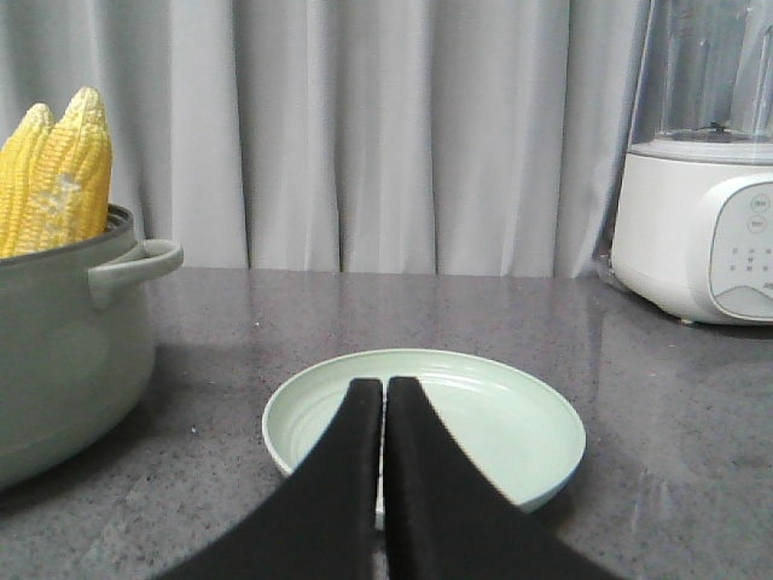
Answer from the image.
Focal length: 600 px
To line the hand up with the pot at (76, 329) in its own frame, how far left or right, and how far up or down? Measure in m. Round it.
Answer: Left by 0.17 m, down by 0.08 m.
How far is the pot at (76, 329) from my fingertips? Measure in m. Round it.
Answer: 0.27 m.
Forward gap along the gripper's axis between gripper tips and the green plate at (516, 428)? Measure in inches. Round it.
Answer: 9 in.
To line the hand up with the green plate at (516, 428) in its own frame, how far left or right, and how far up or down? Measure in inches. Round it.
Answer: Right by 3 in, down by 6 in.
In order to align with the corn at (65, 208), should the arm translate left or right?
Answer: Left.
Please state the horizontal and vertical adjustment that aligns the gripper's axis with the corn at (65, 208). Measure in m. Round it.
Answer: Left by 0.20 m, down by 0.03 m.
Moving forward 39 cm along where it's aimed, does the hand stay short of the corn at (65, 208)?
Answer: No.
